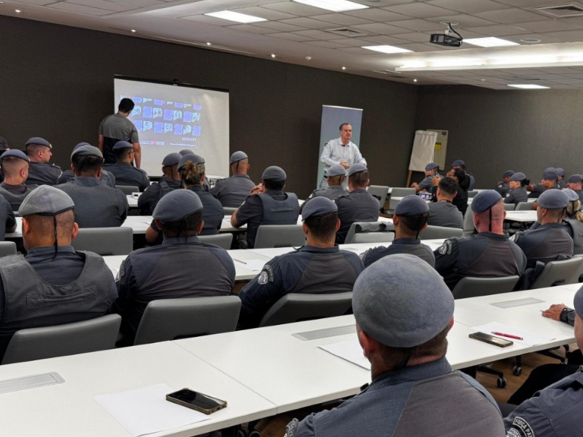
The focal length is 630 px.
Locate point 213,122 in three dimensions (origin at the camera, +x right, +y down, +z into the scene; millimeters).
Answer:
(-1564, -1929, 13156)

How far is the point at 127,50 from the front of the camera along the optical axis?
12331 mm

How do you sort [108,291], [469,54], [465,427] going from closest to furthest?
[465,427] < [108,291] < [469,54]

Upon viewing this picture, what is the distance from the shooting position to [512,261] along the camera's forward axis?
415cm

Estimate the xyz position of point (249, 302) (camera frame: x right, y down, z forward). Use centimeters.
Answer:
(-21, 44, 326)

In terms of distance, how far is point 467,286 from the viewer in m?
3.91

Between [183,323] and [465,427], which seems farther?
[183,323]

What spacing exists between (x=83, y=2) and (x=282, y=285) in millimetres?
6844

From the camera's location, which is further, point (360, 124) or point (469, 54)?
point (360, 124)

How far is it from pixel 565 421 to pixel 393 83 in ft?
50.4

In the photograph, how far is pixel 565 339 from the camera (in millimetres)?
2898

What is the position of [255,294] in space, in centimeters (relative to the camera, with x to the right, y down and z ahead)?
(-18, 39, 323)

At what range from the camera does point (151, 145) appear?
1234 cm

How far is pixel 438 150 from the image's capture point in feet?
53.2

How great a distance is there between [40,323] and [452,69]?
10.7m

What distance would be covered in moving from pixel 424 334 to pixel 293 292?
1.96 meters

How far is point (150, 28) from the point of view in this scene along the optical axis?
35.9 ft

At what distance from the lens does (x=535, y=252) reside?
4717mm

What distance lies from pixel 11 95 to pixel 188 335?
980cm

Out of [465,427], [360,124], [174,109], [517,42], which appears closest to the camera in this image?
[465,427]

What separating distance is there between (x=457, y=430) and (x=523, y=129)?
14360 mm

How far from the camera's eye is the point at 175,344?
250 centimetres

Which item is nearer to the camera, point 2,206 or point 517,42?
point 2,206
